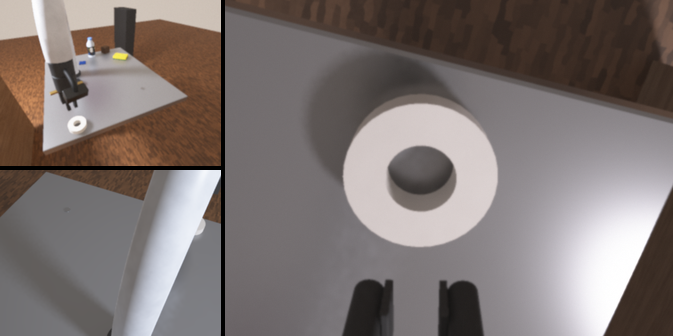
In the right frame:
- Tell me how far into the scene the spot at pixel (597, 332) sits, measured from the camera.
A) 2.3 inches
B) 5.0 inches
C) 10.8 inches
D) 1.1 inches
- C
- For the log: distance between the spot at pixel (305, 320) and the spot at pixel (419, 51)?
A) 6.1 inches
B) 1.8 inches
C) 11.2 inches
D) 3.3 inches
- A
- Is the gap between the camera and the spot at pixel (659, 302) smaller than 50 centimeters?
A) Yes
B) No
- B
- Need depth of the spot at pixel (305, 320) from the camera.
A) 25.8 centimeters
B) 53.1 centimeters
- A
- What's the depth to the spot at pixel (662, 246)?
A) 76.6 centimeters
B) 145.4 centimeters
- A
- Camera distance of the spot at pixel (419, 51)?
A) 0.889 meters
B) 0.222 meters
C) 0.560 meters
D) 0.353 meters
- B
